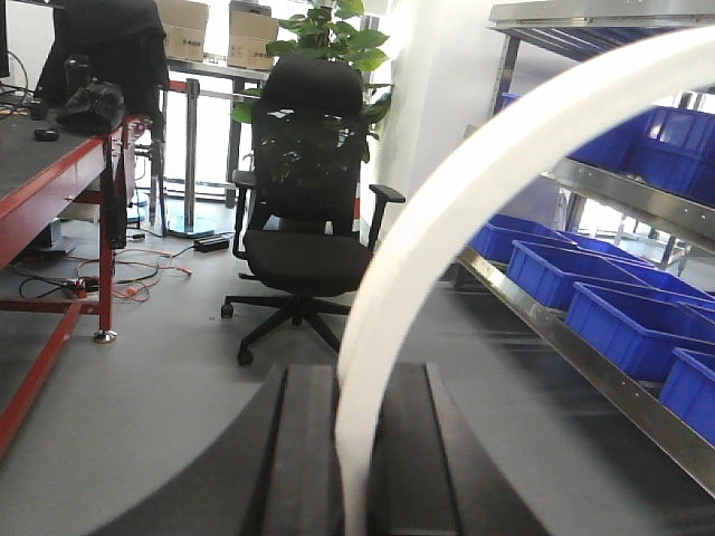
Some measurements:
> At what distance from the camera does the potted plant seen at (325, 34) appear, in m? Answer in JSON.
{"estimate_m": 2.93}
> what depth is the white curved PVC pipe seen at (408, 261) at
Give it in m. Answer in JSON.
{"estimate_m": 0.08}
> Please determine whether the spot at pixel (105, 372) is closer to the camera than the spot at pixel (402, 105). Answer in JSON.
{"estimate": true}
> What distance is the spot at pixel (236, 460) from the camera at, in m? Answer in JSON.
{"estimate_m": 0.08}
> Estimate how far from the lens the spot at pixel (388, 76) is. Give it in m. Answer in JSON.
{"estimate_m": 3.13}
